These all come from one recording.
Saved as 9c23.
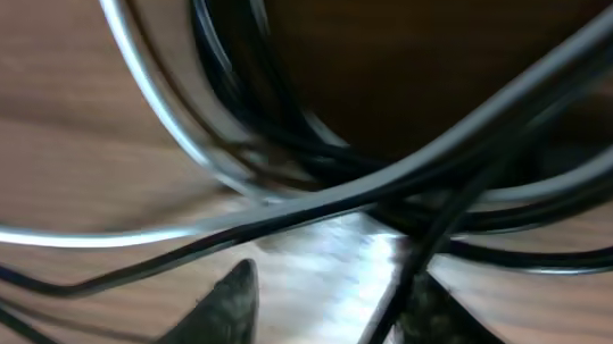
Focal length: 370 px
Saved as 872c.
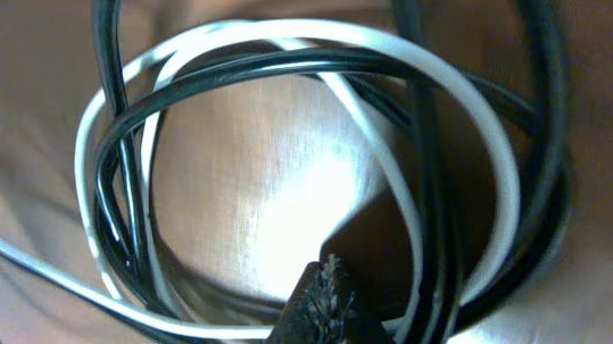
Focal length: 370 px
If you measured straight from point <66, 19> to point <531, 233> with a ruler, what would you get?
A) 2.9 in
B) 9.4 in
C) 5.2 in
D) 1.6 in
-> C)
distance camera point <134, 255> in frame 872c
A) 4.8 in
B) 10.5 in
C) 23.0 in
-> A)
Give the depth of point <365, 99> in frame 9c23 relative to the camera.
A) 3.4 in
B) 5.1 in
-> A)
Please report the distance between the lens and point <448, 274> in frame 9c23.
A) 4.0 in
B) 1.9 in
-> A)
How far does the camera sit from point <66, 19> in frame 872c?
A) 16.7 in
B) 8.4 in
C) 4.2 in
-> C)
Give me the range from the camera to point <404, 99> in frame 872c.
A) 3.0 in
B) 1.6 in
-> A)
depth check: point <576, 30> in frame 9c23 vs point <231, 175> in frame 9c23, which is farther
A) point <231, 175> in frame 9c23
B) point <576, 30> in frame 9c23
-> A)
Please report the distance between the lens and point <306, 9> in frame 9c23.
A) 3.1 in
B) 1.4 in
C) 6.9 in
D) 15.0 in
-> A)
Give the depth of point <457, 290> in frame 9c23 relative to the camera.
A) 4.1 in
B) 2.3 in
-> A)
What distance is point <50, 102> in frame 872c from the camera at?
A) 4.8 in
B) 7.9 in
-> A)
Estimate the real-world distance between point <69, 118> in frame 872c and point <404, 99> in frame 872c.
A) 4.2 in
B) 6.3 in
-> A)
